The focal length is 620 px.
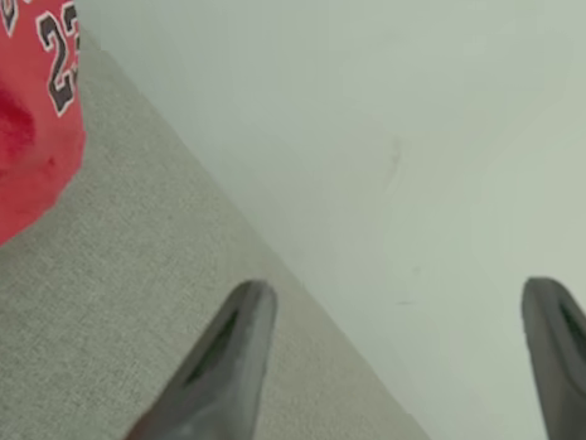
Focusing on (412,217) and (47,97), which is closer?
(47,97)

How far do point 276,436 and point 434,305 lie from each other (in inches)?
16.40

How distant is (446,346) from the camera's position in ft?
2.348

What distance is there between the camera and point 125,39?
58.0cm

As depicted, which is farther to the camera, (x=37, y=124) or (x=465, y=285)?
(x=465, y=285)

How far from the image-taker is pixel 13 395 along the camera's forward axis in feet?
0.675

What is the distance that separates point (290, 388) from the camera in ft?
1.125

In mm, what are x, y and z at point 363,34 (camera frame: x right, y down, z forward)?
(63, -165, 550)

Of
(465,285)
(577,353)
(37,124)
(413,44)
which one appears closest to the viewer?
(577,353)

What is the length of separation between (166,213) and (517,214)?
0.413 metres

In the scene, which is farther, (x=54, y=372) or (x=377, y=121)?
(x=377, y=121)

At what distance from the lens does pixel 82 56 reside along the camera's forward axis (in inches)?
13.90

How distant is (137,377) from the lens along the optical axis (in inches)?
9.88

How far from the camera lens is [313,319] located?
42.2 centimetres

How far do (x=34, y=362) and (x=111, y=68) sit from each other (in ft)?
0.706

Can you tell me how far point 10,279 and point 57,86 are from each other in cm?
6.8

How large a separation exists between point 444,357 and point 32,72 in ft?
2.045

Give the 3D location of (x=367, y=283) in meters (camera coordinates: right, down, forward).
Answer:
(0.082, 0.071, 0.683)

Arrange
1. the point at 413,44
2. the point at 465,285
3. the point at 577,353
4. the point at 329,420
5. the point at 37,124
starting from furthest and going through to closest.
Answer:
the point at 465,285, the point at 413,44, the point at 329,420, the point at 37,124, the point at 577,353

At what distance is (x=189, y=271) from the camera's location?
0.319 m

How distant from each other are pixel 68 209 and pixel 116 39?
355 millimetres

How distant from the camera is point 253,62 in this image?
57.5 cm

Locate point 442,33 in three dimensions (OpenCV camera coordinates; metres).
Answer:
(0.133, -0.166, 0.541)
